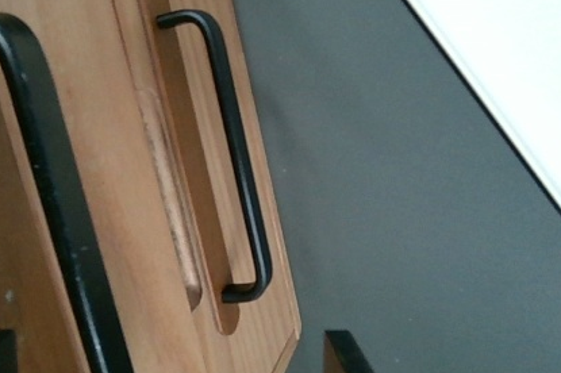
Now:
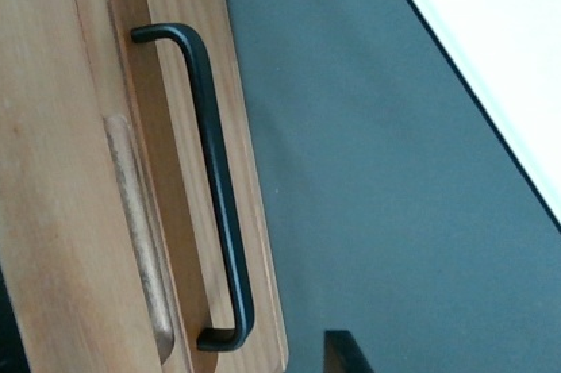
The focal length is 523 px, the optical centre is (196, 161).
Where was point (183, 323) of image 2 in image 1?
[209, 277]
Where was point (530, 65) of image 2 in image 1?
[506, 40]
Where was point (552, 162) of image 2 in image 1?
[531, 126]
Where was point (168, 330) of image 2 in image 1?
[195, 284]
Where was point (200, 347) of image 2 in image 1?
[224, 300]
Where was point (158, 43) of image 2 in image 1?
[178, 30]
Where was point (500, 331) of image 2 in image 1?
[496, 287]
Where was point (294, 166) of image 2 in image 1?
[299, 146]
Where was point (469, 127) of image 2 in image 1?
[456, 100]
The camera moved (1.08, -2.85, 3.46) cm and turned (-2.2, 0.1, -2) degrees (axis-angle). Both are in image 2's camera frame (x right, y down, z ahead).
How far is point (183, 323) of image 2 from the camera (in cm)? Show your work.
Same point in image 1: (209, 277)
Lens distortion: small
With the camera's turn undone = (209, 277) rotated by (2.2, -0.1, 2) degrees = (204, 256)
Parallax in y = 256 - 323 = -67 px
Pixels from centre = 256 - 161 = 95 px
Depth = (focal length * move down - pixels from centre * move ahead) / parallax = (523 * (-2.85) - 95 * 3.46) / (-67) = (-1490.55 - 328.7) / (-67) = -1819.25 / (-67) = 27.2 cm
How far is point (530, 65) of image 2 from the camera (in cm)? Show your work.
Same point in image 1: (506, 40)
Lens distortion: small
With the camera's turn undone = (506, 40) rotated by (2.2, -0.1, 2) degrees = (512, 30)
Parallax in y = 30 - 65 = -35 px
Pixels from centre = 30 - 161 = -131 px
Depth = (focal length * move down - pixels from centre * move ahead) / parallax = (523 * (-2.85) - (-131) * 3.46) / (-35) = (-1490.55 - (-453.26)) / (-35) = -1037.29 / (-35) = 29.6 cm
